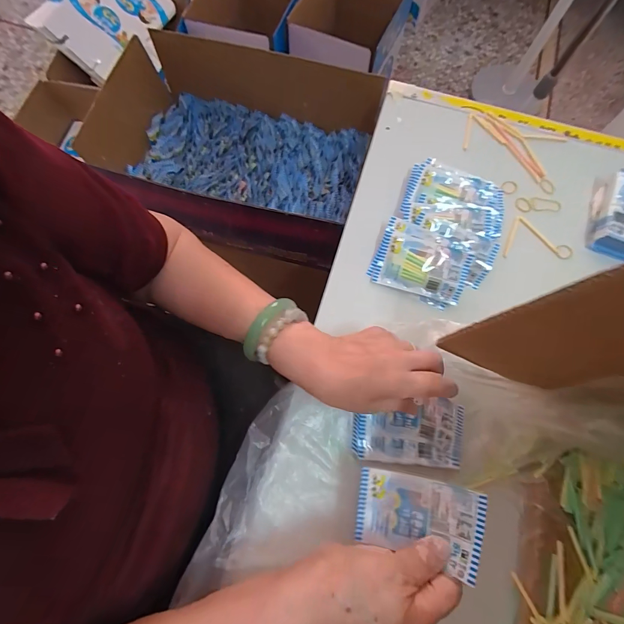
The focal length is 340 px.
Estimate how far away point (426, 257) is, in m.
0.40
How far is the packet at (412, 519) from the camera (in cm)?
29.5
